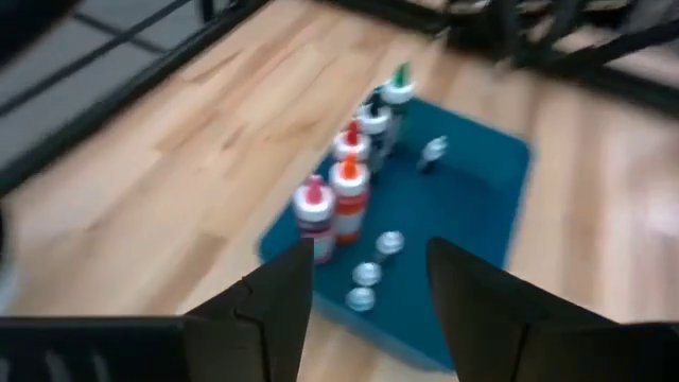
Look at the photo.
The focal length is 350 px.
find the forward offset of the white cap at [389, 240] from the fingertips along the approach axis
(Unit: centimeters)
Roughly 19.0cm.
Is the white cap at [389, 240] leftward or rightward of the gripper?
Right.
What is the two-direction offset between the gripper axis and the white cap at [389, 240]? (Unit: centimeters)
3.4cm to the right / 9.4cm down.
